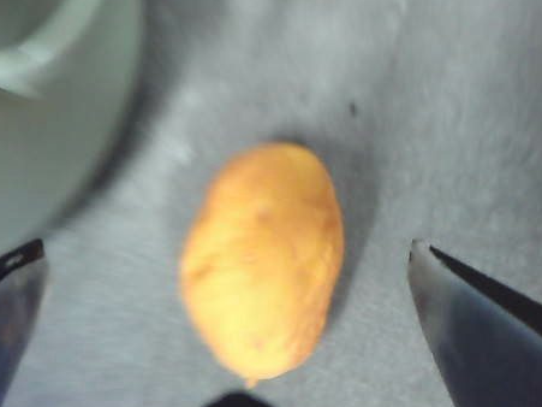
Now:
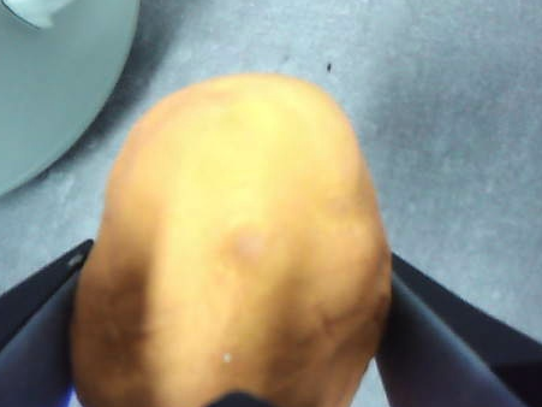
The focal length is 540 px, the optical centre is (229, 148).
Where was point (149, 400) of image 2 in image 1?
moved
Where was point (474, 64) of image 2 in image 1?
[521, 104]
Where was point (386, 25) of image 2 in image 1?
[418, 61]
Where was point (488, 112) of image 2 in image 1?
[541, 160]
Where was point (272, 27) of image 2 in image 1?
[289, 66]
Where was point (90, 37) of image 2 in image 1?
[86, 96]
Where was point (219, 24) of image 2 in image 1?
[230, 64]
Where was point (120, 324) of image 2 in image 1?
moved
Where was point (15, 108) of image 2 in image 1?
[3, 182]
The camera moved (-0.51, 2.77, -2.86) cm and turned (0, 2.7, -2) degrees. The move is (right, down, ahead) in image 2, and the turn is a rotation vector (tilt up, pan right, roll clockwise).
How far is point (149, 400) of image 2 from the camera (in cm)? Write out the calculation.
In image 1: it moved, so can't triangulate
Depth by eye ≈ 8.1 cm
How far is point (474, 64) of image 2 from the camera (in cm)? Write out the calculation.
In image 1: (521, 104)
Lens distortion: small
With the camera's turn undone = (521, 104) rotated by (0, -2.7, 2) degrees = (490, 115)
Shift in y = 115 - 64 = 51 px
Pixels from centre = 115 - 148 = -33 px
Depth = (focal length × move down - pixels from centre × move ahead) / shift = (540 × 2.77 - (-33) × (-2.86)) / 51 = (1495.8 - 94.38) / 51 = 1401.42 / 51 = 27.5 cm
